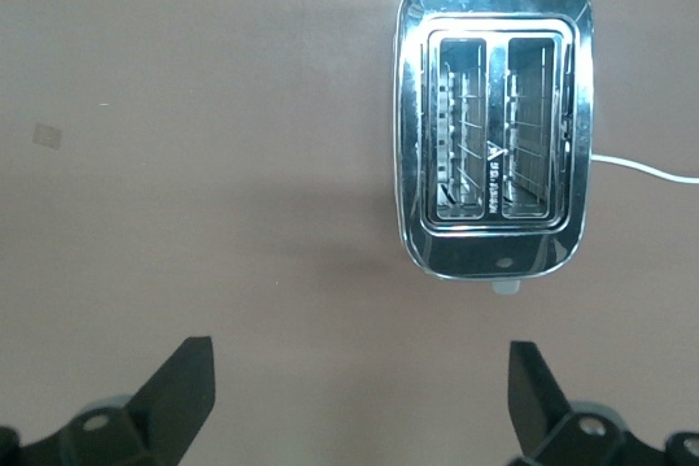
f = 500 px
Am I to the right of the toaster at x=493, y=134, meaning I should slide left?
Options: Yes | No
No
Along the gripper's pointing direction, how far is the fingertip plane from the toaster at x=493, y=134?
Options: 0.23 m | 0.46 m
0.23 m
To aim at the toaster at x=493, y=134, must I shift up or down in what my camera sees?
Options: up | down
up
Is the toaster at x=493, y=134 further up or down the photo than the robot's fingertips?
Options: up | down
up
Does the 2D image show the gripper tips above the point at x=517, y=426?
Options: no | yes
yes
